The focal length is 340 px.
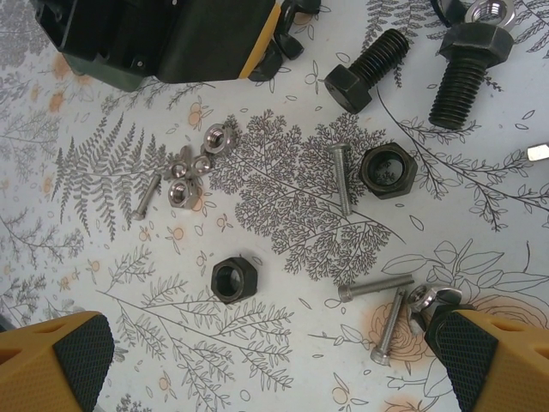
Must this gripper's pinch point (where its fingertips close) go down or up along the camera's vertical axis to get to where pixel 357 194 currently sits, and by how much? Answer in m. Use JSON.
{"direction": "up", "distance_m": 0.040}

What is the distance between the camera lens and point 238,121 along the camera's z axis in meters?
0.21

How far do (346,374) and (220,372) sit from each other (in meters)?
0.08

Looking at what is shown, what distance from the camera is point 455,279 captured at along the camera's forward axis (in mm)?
147

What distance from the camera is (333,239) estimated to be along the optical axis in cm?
17.6

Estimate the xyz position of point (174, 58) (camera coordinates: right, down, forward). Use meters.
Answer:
(-0.039, -0.057, 0.131)

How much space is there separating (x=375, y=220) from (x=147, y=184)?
0.547 feet

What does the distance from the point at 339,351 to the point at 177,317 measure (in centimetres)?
10.8

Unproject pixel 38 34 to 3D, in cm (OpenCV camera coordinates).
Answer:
(-25.4, -18.2, 35.8)

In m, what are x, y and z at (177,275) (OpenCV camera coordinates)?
(-0.064, 0.047, 0.222)

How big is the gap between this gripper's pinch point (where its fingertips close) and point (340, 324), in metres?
0.09

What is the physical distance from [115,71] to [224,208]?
0.432ft

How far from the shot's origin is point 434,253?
0.500 feet

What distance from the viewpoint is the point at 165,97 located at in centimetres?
25.0

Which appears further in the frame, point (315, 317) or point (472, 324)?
point (315, 317)

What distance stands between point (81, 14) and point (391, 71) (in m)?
0.14

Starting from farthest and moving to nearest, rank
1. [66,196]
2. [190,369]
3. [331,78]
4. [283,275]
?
1. [66,196]
2. [190,369]
3. [283,275]
4. [331,78]

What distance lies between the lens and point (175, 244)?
227 millimetres

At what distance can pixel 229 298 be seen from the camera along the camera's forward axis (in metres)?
0.18

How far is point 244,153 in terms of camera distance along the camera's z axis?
0.21 meters

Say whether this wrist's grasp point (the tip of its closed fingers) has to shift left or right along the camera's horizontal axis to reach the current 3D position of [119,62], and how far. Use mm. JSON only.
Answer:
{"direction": "left", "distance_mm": 58}

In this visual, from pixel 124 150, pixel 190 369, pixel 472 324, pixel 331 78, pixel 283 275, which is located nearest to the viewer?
pixel 472 324

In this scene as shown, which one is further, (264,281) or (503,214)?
(264,281)

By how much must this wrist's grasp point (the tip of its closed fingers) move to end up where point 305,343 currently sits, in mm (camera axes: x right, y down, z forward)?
(15, 38, 82)

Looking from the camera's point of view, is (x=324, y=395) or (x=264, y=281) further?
(x=264, y=281)

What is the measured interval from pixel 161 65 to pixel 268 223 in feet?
0.33

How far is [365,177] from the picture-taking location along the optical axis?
0.517 feet
